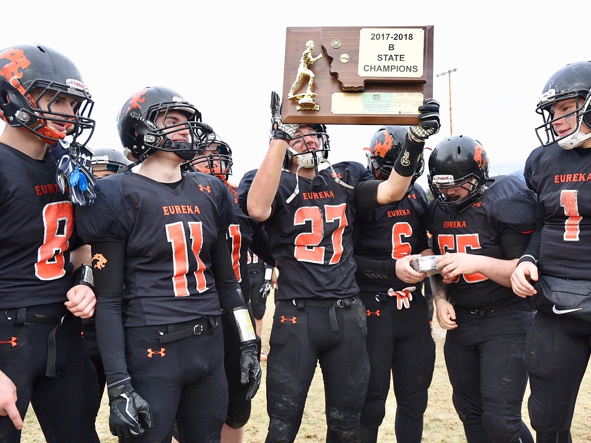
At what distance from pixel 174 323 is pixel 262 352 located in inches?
195

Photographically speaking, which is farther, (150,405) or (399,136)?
(399,136)

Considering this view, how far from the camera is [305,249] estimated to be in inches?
137

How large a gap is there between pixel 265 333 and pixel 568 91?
6.42 m

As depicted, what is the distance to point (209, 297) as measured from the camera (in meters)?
2.71

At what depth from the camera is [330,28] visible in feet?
10.5

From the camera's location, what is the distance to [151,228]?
2.53 m

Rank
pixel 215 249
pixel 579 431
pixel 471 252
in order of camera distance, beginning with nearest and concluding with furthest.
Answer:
pixel 215 249
pixel 471 252
pixel 579 431

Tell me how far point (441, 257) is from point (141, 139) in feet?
6.63

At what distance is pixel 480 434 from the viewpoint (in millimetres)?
3599

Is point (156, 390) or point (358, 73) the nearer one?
point (156, 390)

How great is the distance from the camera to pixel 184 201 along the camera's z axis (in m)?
2.69

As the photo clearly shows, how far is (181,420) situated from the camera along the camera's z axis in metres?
2.65

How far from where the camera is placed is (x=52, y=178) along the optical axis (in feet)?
8.17

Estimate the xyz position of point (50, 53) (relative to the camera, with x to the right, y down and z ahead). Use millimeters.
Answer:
(-1179, -808, 2515)

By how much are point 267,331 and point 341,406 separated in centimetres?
544

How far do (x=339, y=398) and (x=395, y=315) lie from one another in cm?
81

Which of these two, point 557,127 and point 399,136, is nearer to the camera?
point 557,127

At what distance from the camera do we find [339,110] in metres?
3.12

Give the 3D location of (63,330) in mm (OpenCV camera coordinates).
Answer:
(-1121, 526, 2530)

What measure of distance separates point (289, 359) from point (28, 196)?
181 centimetres

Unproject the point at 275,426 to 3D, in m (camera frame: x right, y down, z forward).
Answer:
(-0.12, 1.29, 3.27)

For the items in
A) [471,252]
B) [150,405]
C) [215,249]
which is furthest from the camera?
[471,252]
